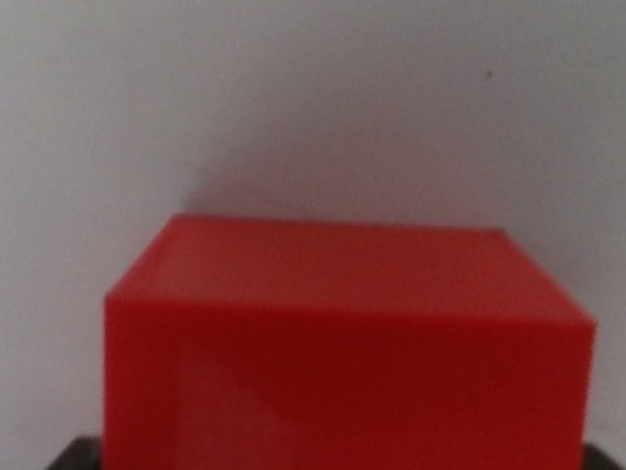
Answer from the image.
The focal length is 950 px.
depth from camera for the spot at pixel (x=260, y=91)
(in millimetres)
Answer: 138
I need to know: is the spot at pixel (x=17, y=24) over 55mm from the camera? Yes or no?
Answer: yes
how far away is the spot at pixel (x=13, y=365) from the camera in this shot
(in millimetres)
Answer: 149
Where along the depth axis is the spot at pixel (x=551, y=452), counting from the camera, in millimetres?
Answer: 105
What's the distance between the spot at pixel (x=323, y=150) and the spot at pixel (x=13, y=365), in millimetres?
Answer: 60
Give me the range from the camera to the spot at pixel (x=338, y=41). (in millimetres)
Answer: 136
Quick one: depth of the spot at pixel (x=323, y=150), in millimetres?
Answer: 140
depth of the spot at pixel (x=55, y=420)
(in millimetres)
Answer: 151
